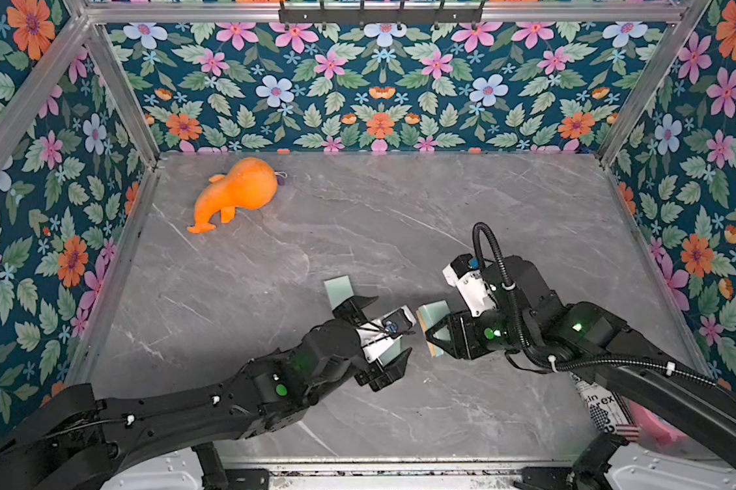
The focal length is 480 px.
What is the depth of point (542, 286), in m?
0.605
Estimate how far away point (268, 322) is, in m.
0.946
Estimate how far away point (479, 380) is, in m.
0.868
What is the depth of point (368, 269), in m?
1.024
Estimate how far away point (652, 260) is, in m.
1.088
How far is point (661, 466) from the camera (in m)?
0.589
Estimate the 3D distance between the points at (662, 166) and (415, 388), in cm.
73.1
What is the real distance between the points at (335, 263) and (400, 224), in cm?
18.0
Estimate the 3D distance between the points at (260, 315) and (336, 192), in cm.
35.0
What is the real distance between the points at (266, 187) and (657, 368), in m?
0.821
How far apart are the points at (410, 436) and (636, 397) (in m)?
0.410
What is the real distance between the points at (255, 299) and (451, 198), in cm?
51.1
